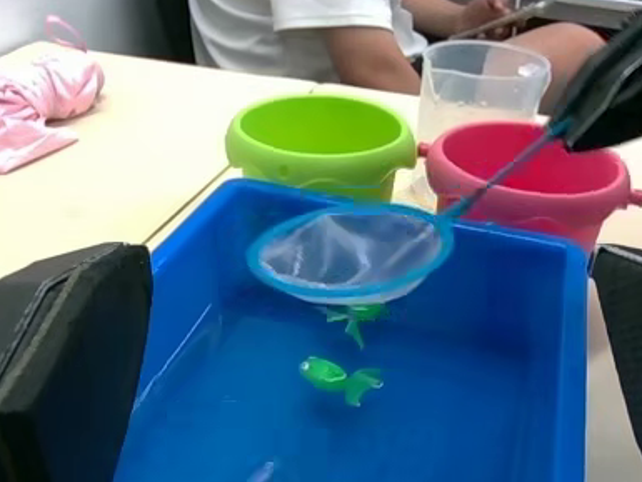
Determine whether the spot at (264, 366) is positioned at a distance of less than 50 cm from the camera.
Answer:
Yep.
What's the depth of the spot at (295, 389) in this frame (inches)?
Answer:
12 in.
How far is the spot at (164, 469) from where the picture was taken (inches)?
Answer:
11 in.
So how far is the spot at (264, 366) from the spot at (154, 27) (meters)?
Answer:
0.86 m.
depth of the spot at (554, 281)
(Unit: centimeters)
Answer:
30 cm.
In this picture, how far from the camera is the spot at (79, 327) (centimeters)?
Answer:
7 cm.
